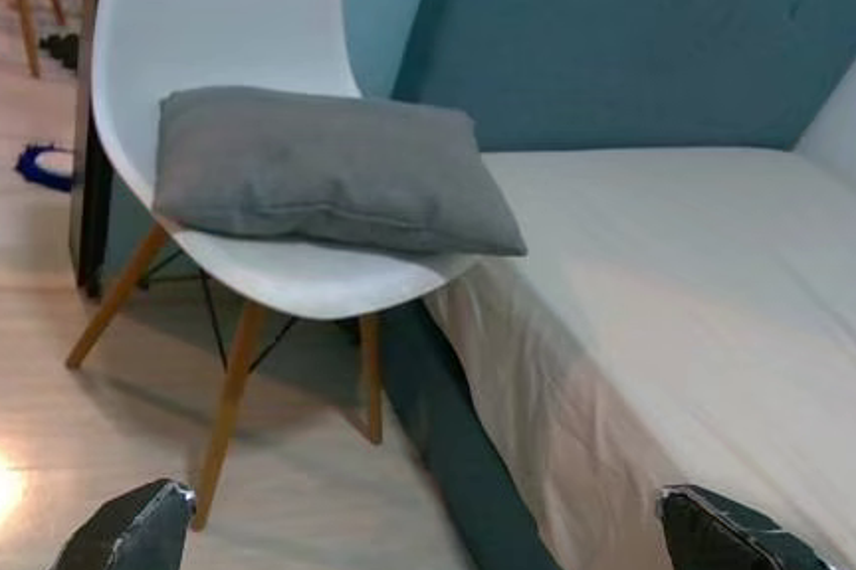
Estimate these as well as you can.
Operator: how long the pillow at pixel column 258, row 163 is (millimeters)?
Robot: 370
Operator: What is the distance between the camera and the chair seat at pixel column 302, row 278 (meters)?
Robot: 0.841
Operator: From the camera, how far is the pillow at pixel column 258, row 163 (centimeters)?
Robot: 83.1
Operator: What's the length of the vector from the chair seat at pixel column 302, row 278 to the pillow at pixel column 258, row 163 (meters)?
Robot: 0.124
